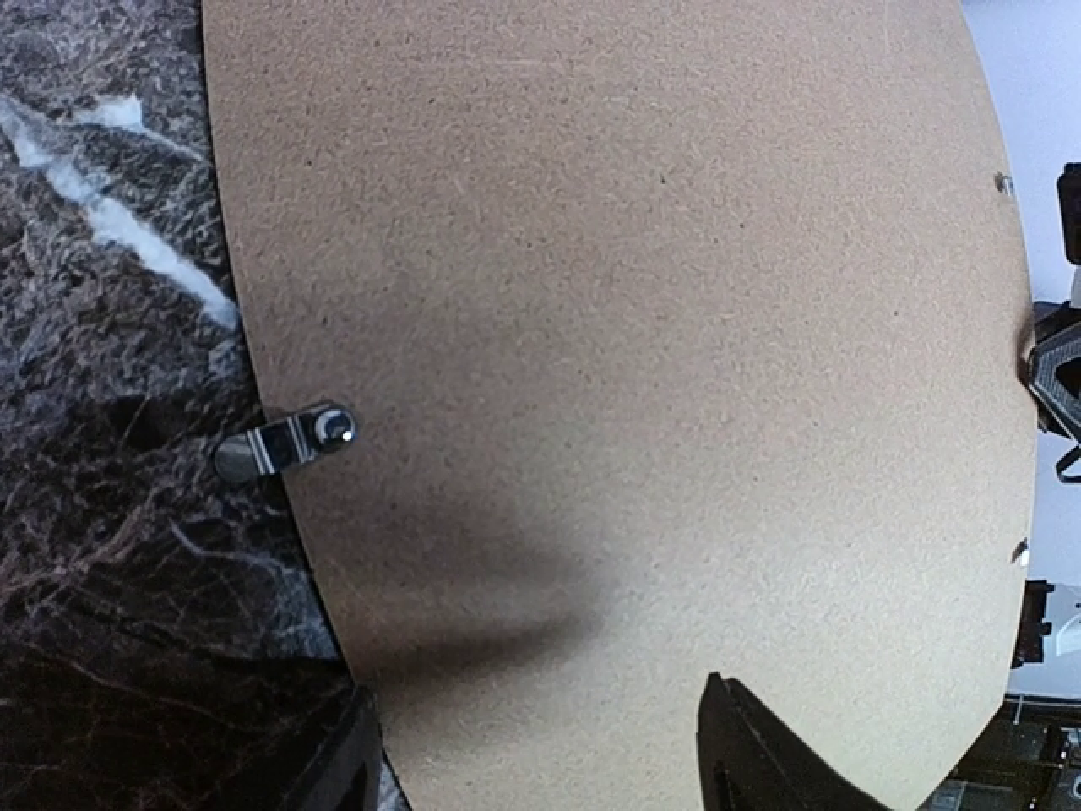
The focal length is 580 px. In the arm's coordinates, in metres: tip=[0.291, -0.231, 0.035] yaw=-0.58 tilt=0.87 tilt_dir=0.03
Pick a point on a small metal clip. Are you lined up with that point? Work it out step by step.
Small metal clip: at (294, 440)
Going straight down, the gripper lands at: (490, 692)
Offset right in the image ≈ -0.033 m
Offset up in the image ≈ 0.049 m
Image right, in the arm's axes = (cos(yaw), sin(yaw)) = (cos(-0.58), sin(-0.58)) = (0.836, -0.548)
Image up, in the arm's axes = (-sin(yaw), cos(yaw)) = (0.548, 0.836)
Move = offset right × image right + offset up × image up = -0.033 × (0.836, -0.548) + 0.049 × (0.548, 0.836) = (-0.001, 0.059) m
Target = tip + move = (0.291, -0.231) + (-0.001, 0.059) = (0.290, -0.172) m
Length of the move = √((-0.001)² + 0.059²) = 0.059 m
Lined up (within 0.02 m)? 0.059 ≥ 0.02, so no
